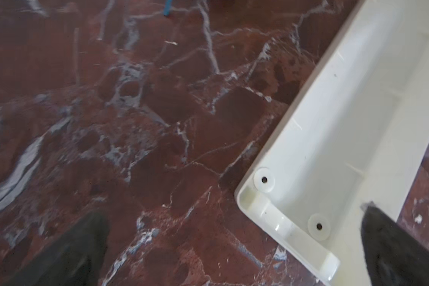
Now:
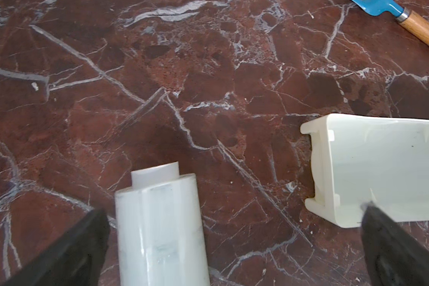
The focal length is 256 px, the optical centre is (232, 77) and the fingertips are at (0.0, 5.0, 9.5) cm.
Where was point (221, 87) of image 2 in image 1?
[126, 220]
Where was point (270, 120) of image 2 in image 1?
[207, 201]
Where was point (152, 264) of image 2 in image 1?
out of view
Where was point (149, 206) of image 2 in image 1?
out of view
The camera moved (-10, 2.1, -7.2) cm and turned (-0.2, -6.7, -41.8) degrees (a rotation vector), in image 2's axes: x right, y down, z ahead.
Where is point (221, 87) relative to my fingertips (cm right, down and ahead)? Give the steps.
In image 1: (126, 220)
Lens distortion: small
Corrected for the turn = (126, 220) rotated by (0.2, 6.7, 41.8) degrees = (95, 120)
Disparity in x = 95 − 221 = -126 px
Pixels from centre = 95 − 232 = -137 px
Depth = (focal length × move right − pixels from centre × move ahead) ÷ disparity = (256 × (-10) − (-137) × (-7.2)) ÷ (-126) = (-2560 − 986.4) ÷ (-126) = -3546.4 ÷ (-126) = 28.1 cm
Right of the camera = (x − centre x) × depth ÷ focal length = (221 − 232) × 28.1 ÷ 256 = -1.2 cm
Down from the camera = (y − centre y) × depth ÷ focal length = (87 − 77) × 28.1 ÷ 256 = 1.1 cm
Offset = (right, down, depth) − fingertips = (-1.2, 1.1, 28.1) − (0.0, 5.0, 9.5) = (-1.2, -3.9, 18.6) cm
Would closing now pinch that exact spot? no
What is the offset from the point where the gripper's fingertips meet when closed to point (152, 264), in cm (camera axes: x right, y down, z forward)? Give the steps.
In image 1: out of view, so can't triangulate
Depth by eye ≈ 18.8 cm
Right of the camera ≈ -5.9 cm
Down from the camera ≈ 12.9 cm
Offset = (right, down, depth) − fingertips = (-5.9, 12.9, 18.8) − (0.0, 5.0, 9.5) = (-5.9, 7.9, 9.3) cm
Would closing now pinch that exact spot? no
